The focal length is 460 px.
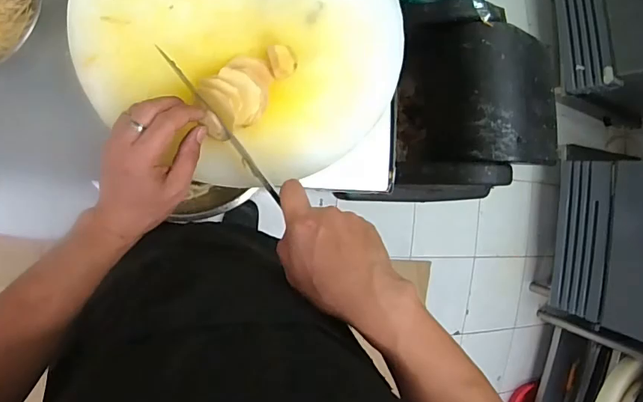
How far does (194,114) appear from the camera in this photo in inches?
15.63

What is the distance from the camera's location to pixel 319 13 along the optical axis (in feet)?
1.551

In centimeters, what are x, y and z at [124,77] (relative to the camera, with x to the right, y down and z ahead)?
(-18.9, -12.4, 41.5)

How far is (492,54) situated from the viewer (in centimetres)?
65.9

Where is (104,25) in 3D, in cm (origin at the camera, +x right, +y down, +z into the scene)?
(-20.7, -18.1, 40.3)

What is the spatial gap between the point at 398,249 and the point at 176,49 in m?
1.240

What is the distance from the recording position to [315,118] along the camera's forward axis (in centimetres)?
47.6

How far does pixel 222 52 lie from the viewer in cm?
44.8

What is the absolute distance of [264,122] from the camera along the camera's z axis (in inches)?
18.03

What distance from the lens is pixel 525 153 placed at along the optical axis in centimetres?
67.5

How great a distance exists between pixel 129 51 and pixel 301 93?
0.180 meters

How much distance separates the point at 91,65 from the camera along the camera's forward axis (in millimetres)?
400

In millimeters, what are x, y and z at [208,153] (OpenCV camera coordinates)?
(-109, -47, 438)

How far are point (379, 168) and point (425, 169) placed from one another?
0.139m

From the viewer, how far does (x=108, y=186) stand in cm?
36.9
